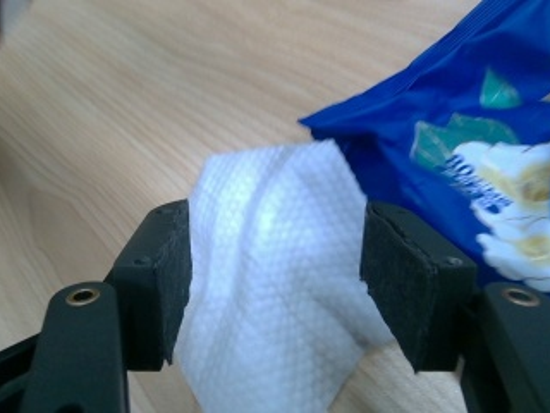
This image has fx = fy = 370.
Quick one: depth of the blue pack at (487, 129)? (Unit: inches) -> 5.3
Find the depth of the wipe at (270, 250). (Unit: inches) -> 5.1
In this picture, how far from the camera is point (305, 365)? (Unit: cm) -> 11.9
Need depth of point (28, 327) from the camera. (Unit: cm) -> 13.9
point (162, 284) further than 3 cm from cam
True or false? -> True
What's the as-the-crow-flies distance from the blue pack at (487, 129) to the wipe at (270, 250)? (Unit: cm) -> 8.6
